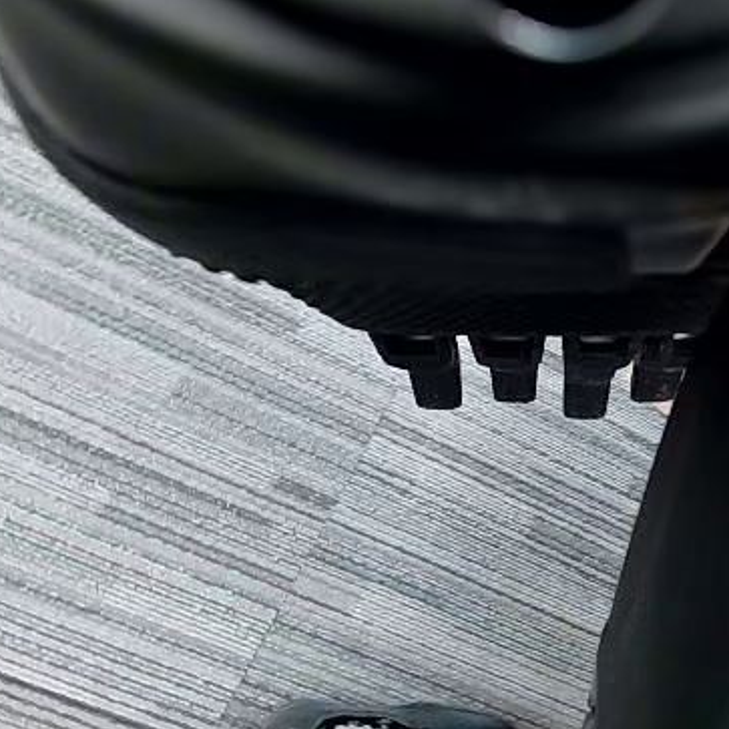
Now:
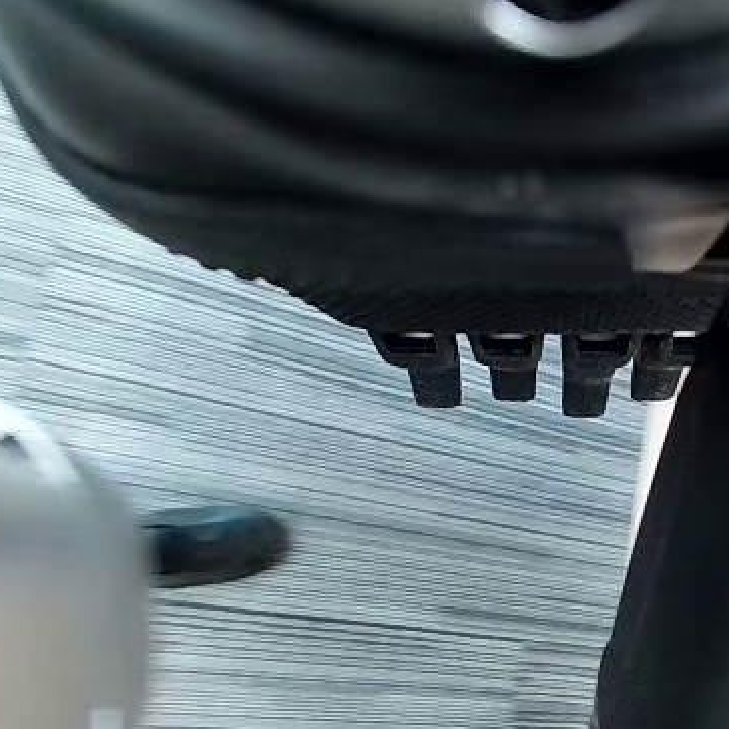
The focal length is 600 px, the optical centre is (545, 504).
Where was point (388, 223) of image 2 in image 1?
on the gripper
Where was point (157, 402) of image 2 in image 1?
[448, 588]
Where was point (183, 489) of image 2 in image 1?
[452, 685]
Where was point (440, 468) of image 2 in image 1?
hidden
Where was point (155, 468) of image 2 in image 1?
[431, 659]
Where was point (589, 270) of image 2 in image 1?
on the gripper
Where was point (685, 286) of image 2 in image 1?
on the gripper
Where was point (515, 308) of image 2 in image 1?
on the gripper
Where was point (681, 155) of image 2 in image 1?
on the gripper
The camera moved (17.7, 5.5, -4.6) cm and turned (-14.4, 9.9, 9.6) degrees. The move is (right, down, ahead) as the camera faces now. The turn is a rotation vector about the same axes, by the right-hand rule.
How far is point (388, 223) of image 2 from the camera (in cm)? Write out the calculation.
Match in image 1: it moves with the camera, so can't triangulate
Depth ~ 5.0 cm
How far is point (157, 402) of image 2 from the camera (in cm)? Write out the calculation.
Match in image 1: (448, 588)
Lens distortion: small
Without the rotation = (448, 588) rotated by (14.4, -9.9, -9.6) degrees = (342, 462)
Shift in x = 342 - 157 = 185 px
Pixels from centre = 342 - 545 = -203 px
Depth = (focal length * move right - pixels from centre * move ahead) / shift = (600 * 17.7 - (-203) * (-4.6)) / 185 = (10620 - 933.8) / 185 = 9686.2 / 185 = 52.4 cm
